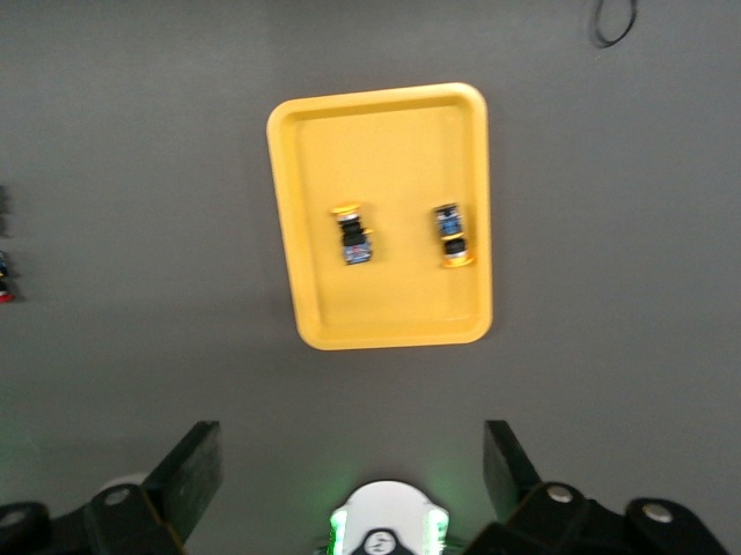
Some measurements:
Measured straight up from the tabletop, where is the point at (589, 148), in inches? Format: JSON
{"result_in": 0.0}
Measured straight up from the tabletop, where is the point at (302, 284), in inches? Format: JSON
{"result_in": 0.7}
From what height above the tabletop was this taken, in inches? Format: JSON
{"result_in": 23.6}
